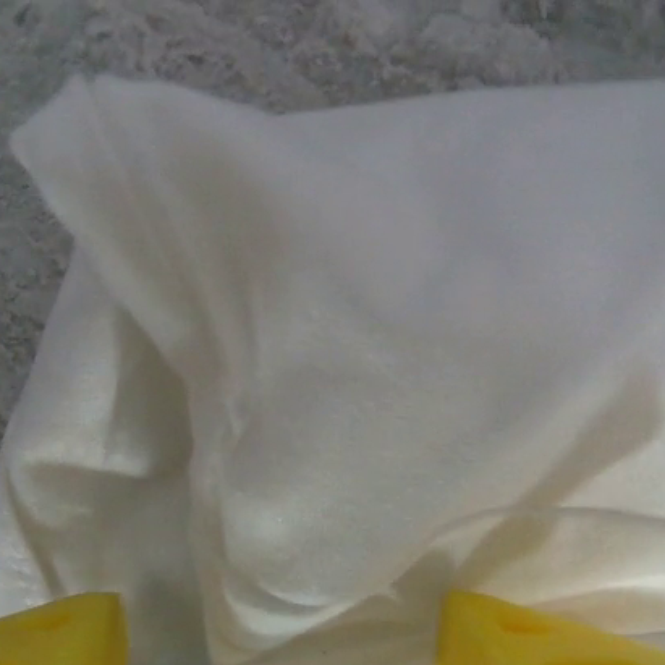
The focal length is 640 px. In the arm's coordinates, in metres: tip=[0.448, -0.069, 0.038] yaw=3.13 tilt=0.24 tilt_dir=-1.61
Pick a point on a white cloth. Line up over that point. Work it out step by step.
White cloth: at (345, 332)
Where the gripper would land: (280, 628)
Error right in the picture ≈ 0.006 m
Error up in the picture ≈ 0.047 m
Picture right, in the arm's axes = (cos(yaw), sin(yaw)) = (cos(3.13), sin(3.13)) = (-1.000, 0.012)
Picture up, in the arm's axes = (-sin(yaw), cos(yaw)) = (-0.012, -1.000)
Move = error right × picture right + error up × picture up = 0.006 × (-1.000, 0.012) + 0.047 × (-0.012, -1.000) = (-0.007, -0.047) m
Target = tip + move = (0.448, -0.069) + (-0.007, -0.047) = (0.441, -0.116) m
Length of the move = √((-0.007)² + (-0.047)²) = 0.048 m
Lined up before the move (within 0.02 m)? 0.048 ≥ 0.02, so no
